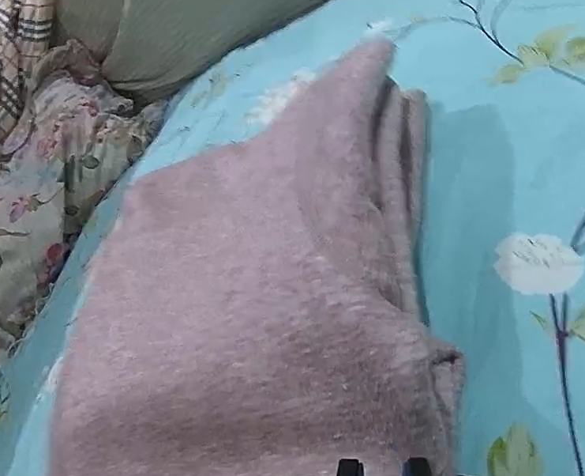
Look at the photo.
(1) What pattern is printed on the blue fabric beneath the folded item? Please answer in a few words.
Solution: White flowers with stems and leaves
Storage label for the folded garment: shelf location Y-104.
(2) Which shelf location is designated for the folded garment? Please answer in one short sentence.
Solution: The designated shelf location is Y-104.
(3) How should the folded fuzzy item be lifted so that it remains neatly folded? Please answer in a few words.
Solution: Support it from underneath, keeping layers together
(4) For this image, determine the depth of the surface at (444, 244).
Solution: 0.19 metres or so.
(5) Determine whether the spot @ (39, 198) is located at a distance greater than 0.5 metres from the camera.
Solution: Yes.
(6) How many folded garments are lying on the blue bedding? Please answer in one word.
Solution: One
